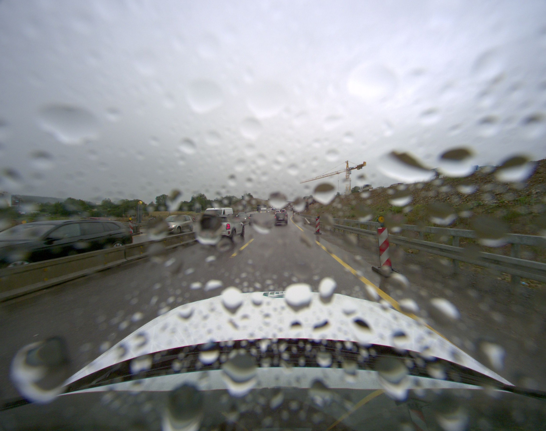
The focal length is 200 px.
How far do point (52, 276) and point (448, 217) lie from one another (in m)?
16.9

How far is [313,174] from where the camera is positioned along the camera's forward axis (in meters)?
15.2

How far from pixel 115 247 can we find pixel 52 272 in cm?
186

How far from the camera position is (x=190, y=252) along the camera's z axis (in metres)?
10.5

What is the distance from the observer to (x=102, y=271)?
5.74 metres

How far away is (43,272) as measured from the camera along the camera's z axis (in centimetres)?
444

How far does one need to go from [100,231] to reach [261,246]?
5.96 metres

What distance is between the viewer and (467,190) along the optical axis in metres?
13.8

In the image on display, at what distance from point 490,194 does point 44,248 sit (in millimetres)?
18982

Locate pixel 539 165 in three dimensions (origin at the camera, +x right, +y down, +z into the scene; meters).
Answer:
(14.29, -2.63, 11.13)

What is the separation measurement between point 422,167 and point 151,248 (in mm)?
10034

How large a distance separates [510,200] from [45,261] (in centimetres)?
1843

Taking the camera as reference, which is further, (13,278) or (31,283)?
(31,283)

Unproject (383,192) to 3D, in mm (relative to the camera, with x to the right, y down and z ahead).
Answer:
(14816, -3055, 28497)

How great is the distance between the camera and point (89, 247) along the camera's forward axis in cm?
584

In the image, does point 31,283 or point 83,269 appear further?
point 83,269

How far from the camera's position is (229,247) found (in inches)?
422

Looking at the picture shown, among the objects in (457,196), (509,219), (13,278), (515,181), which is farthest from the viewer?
(457,196)

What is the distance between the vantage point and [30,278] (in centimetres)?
420

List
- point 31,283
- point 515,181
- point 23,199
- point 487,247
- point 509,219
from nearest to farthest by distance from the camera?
point 31,283, point 487,247, point 509,219, point 23,199, point 515,181

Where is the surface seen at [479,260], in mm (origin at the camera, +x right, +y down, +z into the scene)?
(4333, 981, 4362)

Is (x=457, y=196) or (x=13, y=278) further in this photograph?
(x=457, y=196)

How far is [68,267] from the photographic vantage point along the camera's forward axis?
4942mm
